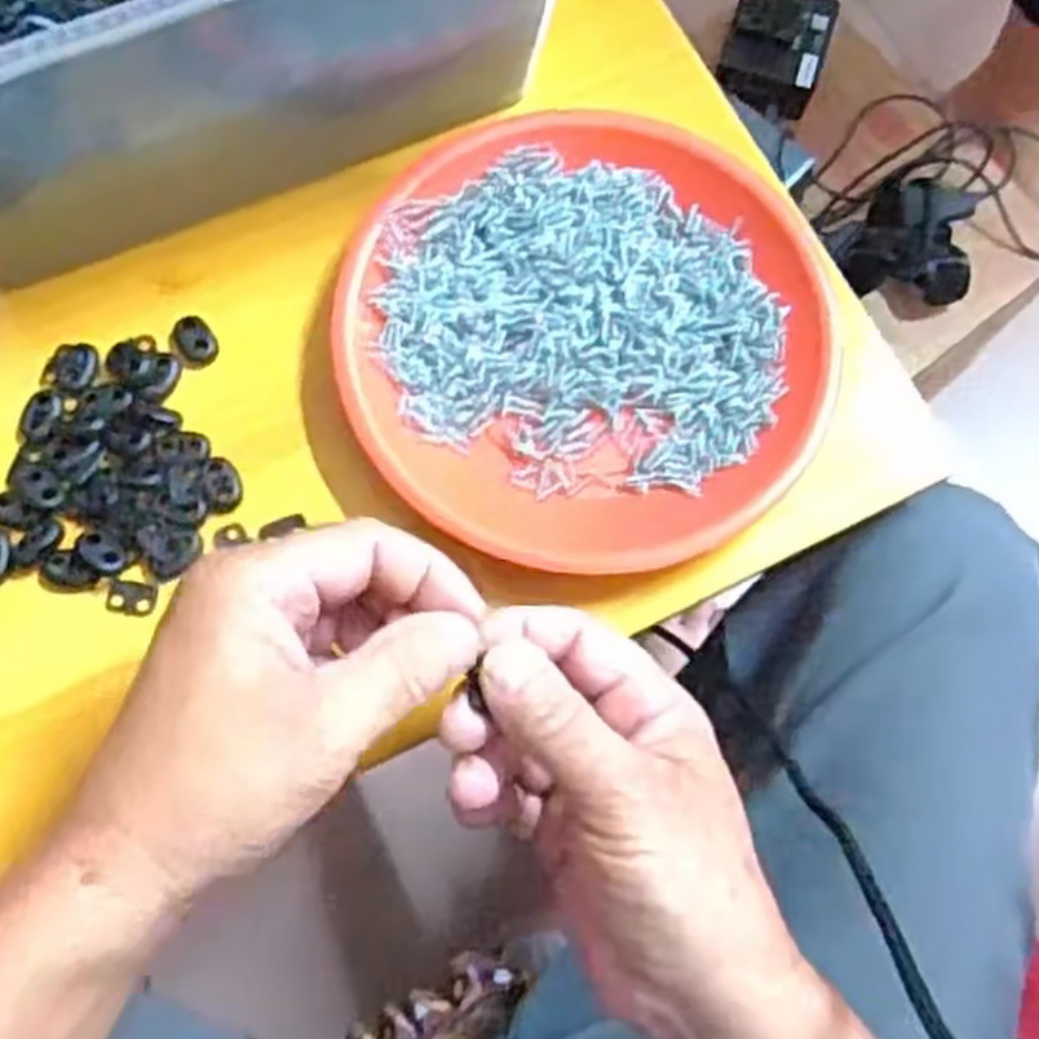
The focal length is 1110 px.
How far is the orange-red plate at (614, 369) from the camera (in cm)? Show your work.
Opposite edges: (329, 341), (833, 341)
True span ≈ 20.4 cm
Apparent span = 833 - 329 = 504 px
Distance = focal length · true span / apparent span = 1110 · 20.4 / 504 = 44.9 cm
